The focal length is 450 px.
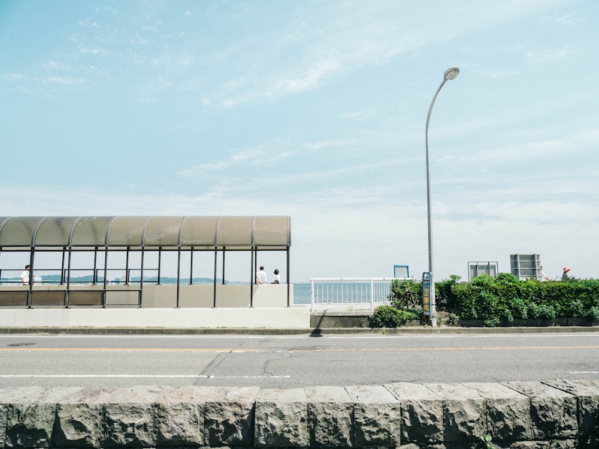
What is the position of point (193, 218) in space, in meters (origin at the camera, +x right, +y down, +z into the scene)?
(-4.39, -0.26, 18.67)

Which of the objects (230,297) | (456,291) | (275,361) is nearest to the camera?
(275,361)

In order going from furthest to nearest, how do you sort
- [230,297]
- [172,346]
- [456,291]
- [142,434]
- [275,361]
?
[230,297], [456,291], [172,346], [275,361], [142,434]

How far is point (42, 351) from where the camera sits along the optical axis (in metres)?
11.5

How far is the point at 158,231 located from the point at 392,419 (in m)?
16.1

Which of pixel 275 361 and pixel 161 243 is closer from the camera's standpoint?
pixel 275 361

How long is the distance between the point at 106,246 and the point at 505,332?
15170 mm

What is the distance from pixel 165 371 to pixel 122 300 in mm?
12716

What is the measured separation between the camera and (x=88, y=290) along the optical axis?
692 inches

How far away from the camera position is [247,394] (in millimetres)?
3459

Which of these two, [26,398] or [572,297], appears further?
[572,297]

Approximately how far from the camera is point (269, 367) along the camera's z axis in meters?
9.20

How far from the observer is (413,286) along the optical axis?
16953mm

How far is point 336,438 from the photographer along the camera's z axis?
3.30 meters

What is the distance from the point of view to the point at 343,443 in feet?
10.8

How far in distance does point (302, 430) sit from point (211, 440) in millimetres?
685

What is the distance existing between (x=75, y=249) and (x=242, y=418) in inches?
680

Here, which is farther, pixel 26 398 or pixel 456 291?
pixel 456 291

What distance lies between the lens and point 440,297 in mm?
17188

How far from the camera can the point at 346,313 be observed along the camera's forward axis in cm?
1588

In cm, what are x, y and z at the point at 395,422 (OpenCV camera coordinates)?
(70, 145, 331)

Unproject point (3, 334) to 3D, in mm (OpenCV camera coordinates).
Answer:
(-10050, 3750, 15344)

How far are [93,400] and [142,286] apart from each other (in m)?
15.4
